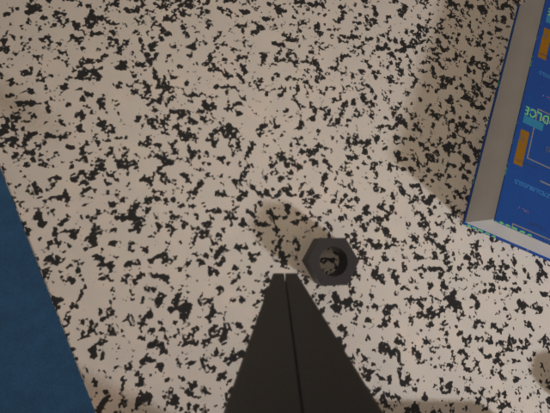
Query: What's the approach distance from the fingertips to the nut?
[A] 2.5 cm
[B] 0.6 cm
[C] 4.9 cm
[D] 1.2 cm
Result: [C]
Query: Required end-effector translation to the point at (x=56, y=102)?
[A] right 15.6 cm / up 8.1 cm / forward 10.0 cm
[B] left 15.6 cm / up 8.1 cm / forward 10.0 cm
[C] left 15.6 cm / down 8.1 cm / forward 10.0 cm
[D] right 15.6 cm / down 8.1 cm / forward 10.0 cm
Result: [B]
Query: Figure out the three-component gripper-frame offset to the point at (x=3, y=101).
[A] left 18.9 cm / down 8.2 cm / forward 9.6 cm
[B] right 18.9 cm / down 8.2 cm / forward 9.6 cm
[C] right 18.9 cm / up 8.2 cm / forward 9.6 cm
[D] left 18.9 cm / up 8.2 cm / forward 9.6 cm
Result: [D]
